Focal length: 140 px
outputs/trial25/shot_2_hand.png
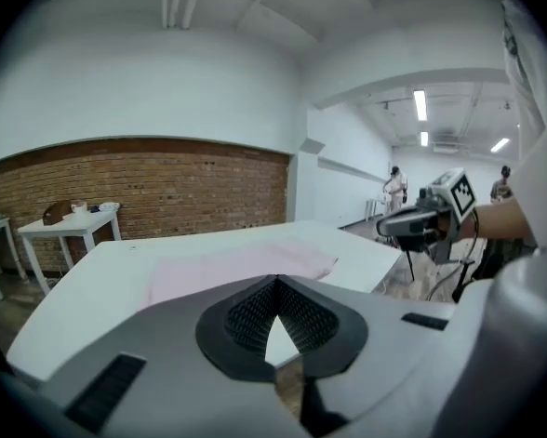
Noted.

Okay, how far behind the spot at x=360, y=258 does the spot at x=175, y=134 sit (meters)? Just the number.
0.55

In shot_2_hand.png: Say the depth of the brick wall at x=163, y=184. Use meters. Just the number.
1.17

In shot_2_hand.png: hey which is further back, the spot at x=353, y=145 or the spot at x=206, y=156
spot at x=353, y=145

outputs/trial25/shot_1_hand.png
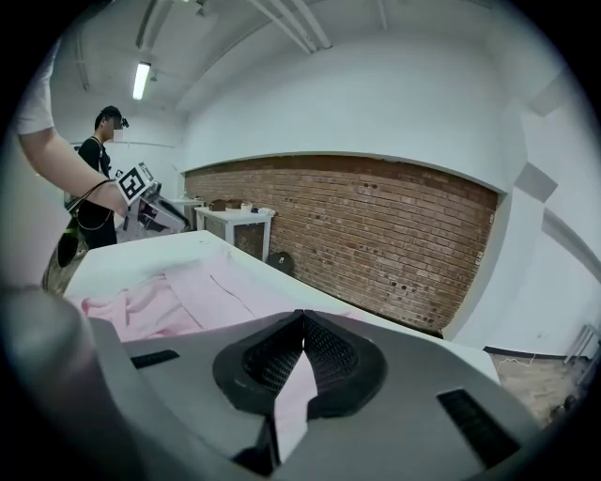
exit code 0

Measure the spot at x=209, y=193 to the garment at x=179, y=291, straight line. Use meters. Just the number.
2.76

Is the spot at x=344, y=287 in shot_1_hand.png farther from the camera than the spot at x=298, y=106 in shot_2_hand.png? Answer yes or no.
no

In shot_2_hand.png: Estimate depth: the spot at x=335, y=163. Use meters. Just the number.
2.47

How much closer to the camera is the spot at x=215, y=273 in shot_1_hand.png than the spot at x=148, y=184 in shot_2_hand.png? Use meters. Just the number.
0.73

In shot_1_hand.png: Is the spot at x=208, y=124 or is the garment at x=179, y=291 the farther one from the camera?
spot at x=208, y=124

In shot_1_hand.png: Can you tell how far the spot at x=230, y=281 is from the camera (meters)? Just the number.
0.34

